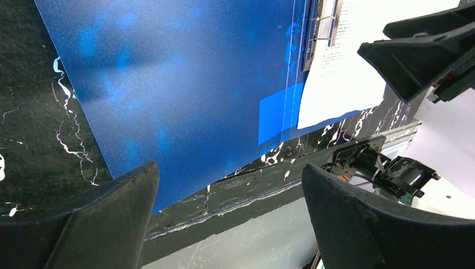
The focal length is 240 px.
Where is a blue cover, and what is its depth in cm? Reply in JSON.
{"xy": [182, 66], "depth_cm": 23.7}
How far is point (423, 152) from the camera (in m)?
0.71
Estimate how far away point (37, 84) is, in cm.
18.3
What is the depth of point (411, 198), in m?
0.44
